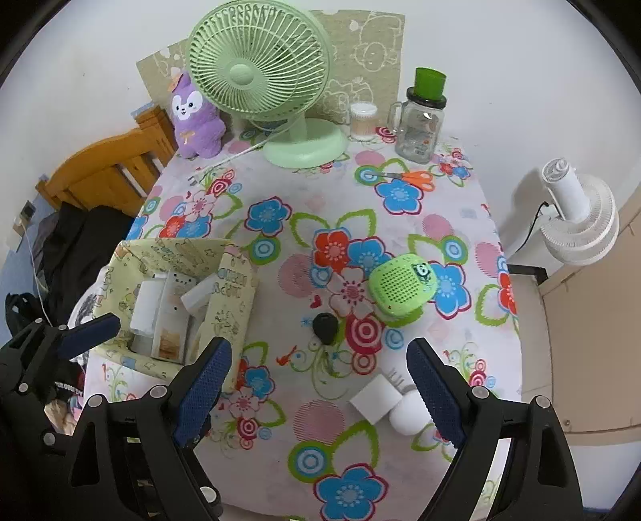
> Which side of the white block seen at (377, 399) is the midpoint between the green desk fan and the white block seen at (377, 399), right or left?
left
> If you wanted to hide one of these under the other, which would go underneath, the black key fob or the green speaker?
the black key fob
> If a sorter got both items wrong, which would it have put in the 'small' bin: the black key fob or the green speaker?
the green speaker
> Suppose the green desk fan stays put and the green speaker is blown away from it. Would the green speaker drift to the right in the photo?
yes
